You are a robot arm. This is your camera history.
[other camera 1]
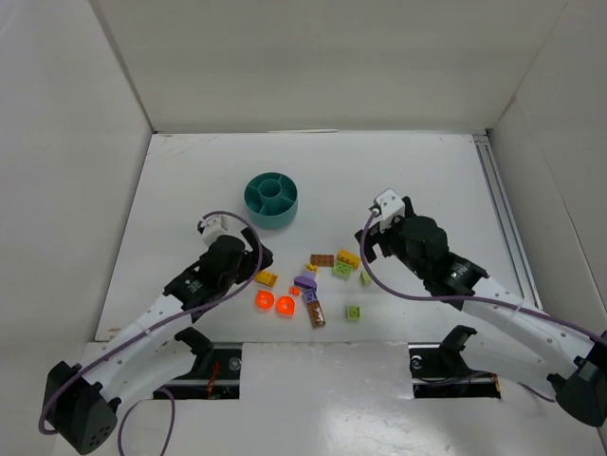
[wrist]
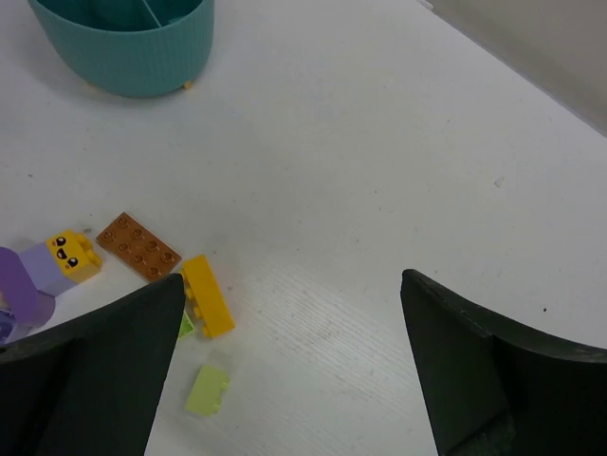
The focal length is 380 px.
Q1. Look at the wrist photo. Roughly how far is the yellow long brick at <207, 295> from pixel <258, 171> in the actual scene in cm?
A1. 13.6 centimeters.

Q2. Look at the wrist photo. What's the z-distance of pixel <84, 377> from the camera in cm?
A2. 8.3 centimeters.

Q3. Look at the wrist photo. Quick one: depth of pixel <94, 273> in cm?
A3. 30.0 centimeters.

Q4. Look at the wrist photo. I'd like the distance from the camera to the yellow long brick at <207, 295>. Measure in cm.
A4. 29.0 centimeters.

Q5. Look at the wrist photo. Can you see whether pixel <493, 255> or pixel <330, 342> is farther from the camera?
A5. Pixel <493, 255>.

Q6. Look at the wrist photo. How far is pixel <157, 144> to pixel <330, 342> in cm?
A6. 24.4 centimeters.

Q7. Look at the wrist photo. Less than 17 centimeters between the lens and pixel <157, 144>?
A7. Nope.

